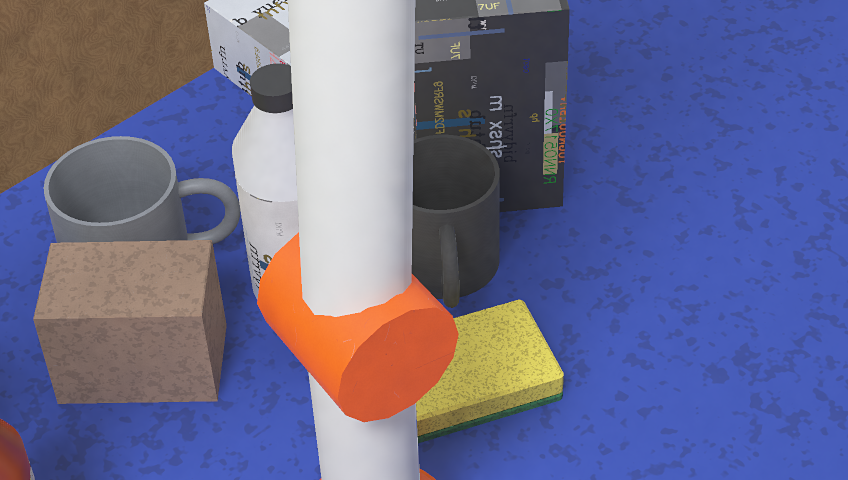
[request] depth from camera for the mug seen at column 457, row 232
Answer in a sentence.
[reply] The camera is separated from the mug seen at column 457, row 232 by 1052 millimeters.
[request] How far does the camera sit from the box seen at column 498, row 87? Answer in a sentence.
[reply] In camera coordinates, the box seen at column 498, row 87 has a depth of 1070 millimeters.
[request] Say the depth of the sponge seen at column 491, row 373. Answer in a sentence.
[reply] Looking through the camera, the sponge seen at column 491, row 373 is about 1016 millimeters away.
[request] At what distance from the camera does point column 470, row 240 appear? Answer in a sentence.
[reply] Measured from the camera, point column 470, row 240 is 1062 millimeters away.
